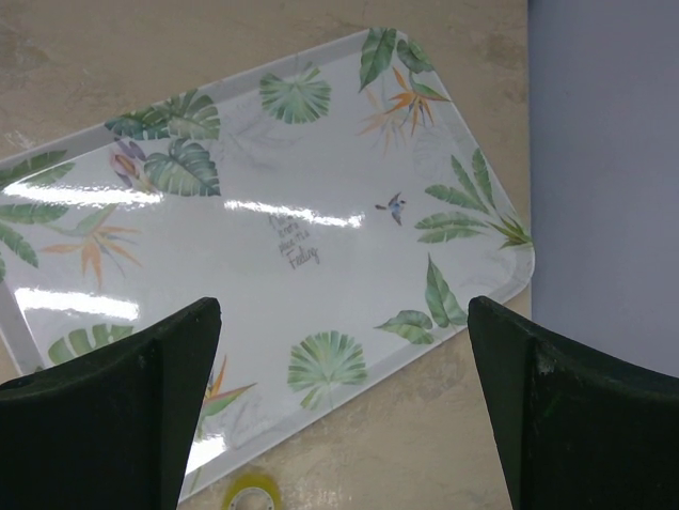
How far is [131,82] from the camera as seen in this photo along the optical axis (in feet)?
1.28

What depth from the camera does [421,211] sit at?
16.34 inches

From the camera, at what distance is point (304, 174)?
39.8 cm

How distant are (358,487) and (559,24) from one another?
1.747 ft

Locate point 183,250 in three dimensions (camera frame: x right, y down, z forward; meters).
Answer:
(-0.135, -0.004, 0.365)

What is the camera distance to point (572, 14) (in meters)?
0.45

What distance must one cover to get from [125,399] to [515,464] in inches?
3.82

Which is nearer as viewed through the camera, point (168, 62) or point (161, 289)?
point (161, 289)

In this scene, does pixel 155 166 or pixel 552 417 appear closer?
pixel 552 417

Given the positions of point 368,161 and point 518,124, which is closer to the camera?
point 368,161

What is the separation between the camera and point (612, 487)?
0.07 metres

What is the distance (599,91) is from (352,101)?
24.4 cm

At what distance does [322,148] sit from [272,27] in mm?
141

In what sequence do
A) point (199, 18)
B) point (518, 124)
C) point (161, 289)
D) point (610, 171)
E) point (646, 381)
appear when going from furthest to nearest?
1. point (518, 124)
2. point (199, 18)
3. point (610, 171)
4. point (161, 289)
5. point (646, 381)

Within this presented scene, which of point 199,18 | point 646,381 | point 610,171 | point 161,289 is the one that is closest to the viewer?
point 646,381

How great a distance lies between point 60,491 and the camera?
0.07 m

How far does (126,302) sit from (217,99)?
200 mm

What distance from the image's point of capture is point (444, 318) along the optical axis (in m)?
0.40

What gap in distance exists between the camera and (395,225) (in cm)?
40.7

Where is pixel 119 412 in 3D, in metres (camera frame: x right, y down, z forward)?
(-0.045, 0.032, 0.085)

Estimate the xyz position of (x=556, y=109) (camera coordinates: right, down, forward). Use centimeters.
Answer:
(24.2, -16.2, 46.0)

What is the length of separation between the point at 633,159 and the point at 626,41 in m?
0.12

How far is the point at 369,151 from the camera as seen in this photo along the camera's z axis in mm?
417
